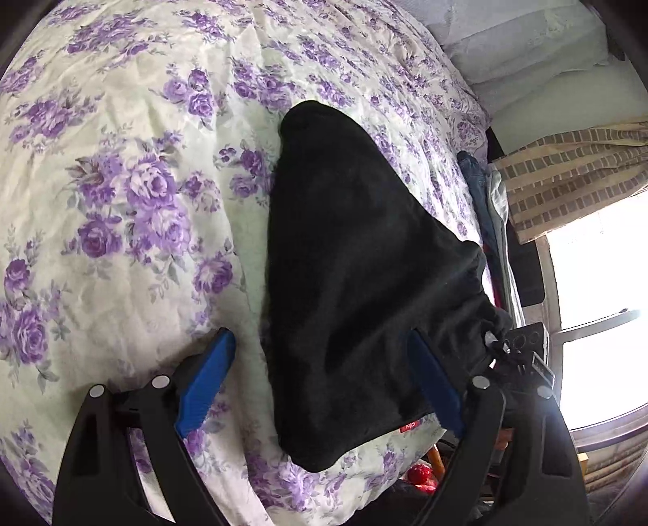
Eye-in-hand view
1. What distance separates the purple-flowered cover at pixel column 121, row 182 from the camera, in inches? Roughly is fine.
Around 3 inches.
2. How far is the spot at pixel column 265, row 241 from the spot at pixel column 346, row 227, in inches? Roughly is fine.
I'd say 2 inches.
